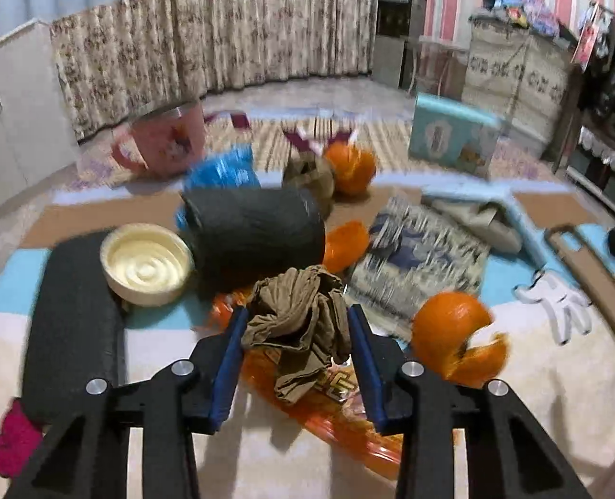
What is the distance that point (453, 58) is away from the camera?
194.0 cm

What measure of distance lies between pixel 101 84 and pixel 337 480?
2.28 metres

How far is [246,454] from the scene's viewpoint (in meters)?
0.11

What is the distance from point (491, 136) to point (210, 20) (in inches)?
87.56

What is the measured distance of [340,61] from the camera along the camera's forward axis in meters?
2.43

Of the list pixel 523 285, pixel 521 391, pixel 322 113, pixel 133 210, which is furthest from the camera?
pixel 322 113

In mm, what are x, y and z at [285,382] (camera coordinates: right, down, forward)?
(-8, 51, 106)

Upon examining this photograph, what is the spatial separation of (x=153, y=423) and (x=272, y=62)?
2.65 metres

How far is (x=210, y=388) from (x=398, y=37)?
2933 millimetres

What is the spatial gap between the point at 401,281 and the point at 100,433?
0.17m

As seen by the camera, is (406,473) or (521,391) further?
(521,391)

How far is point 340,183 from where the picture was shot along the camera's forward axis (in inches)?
9.68

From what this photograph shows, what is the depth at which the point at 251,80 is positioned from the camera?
2151mm

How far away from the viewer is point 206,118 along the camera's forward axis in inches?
15.20

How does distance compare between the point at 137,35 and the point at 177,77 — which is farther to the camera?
the point at 177,77

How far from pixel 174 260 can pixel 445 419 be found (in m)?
0.18

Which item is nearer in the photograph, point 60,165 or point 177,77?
point 60,165

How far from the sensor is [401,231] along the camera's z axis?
20.9 cm

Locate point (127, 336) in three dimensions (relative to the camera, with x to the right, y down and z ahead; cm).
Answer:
(-11.0, 5.5, 15.2)

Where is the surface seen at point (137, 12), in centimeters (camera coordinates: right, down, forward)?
(-111.0, -156.4, 121.8)

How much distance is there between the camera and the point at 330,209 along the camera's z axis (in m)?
0.25

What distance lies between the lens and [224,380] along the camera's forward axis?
0.07 meters

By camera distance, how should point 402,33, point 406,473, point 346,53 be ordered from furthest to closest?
point 346,53 > point 402,33 > point 406,473
